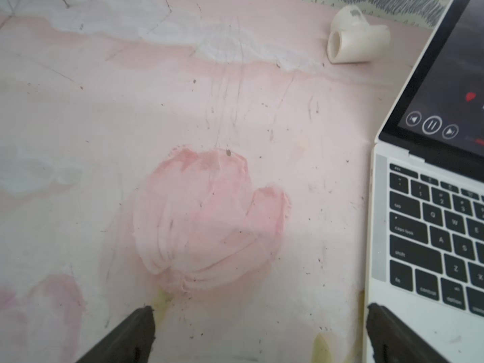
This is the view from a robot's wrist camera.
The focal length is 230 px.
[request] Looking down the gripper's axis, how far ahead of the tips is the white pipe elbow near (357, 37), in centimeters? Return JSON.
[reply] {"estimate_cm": 22.7}
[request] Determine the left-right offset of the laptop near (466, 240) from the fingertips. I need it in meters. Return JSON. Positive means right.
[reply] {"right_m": 0.163}
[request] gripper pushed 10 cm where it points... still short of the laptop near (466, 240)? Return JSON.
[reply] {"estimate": false}
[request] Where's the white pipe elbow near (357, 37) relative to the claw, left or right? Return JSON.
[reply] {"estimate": "right"}
